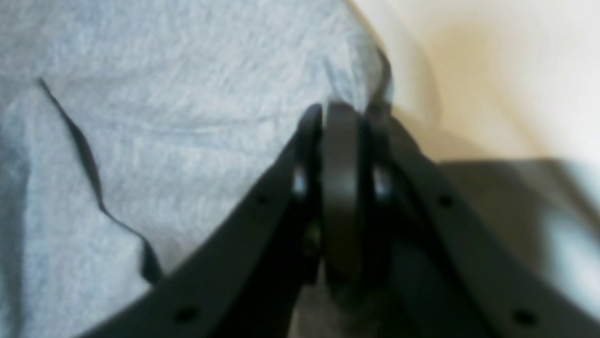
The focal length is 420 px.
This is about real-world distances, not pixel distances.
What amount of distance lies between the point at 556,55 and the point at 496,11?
0.018 meters

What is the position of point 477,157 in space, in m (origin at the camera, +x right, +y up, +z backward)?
(0.047, 0.003, -0.106)

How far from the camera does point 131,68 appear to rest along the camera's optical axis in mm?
165

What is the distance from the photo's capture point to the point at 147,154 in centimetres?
16.0

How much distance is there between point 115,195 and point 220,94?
6.3 cm

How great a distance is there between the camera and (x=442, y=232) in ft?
0.236

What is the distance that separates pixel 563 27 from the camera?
3.63 inches

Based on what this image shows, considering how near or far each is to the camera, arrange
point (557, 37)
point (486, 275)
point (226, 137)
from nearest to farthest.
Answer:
1. point (486, 275)
2. point (557, 37)
3. point (226, 137)

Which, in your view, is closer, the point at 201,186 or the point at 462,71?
the point at 462,71

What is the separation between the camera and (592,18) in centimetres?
8.9

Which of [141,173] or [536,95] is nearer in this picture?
[536,95]

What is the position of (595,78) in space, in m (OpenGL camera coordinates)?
(0.069, 0.021, -0.089)

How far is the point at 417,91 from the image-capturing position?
0.367ft

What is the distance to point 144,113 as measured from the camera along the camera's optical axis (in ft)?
0.530

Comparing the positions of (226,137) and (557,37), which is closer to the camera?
(557,37)

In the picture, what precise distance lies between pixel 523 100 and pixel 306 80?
6.1cm

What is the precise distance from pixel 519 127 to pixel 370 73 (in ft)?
0.137

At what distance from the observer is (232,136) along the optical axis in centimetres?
14.1

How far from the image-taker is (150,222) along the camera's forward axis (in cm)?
16.2

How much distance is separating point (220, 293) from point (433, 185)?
1.85 inches

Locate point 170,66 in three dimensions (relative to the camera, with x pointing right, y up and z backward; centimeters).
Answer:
(-4.5, 3.6, -15.5)

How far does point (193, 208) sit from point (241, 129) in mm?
34

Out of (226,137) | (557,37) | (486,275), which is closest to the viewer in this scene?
(486,275)
